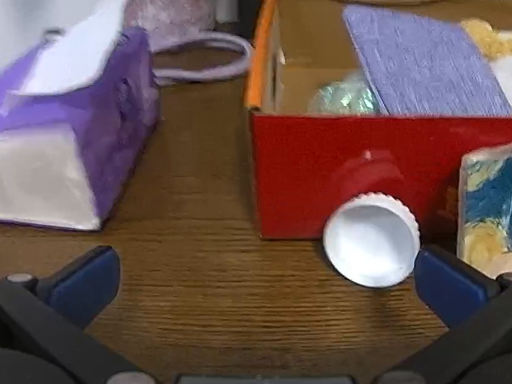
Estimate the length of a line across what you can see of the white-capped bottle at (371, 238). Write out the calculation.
Real span ≈ 4.1 cm
Edges: (357, 284), (385, 195)
Span in the image = sqrt((385 - 357)^2 + (284 - 195)^2) = 93 px
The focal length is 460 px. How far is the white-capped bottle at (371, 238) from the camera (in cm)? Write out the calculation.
Distance = focal length * real span / span in the image = 460 * 4.1 / 93 = 20.3 cm
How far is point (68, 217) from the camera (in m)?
0.228
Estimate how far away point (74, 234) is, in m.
0.233
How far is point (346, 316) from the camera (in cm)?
18.5
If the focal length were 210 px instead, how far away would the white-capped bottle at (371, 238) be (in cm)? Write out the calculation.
Distance = focal length * real span / span in the image = 210 * 4.1 / 93 = 9.3 cm
